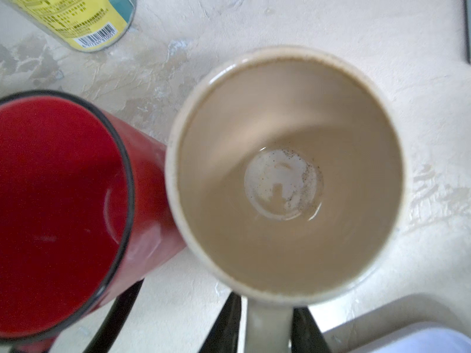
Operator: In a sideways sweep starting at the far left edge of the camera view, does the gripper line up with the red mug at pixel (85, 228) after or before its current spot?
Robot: before
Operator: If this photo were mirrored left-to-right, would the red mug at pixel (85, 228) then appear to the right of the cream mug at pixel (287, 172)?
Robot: yes
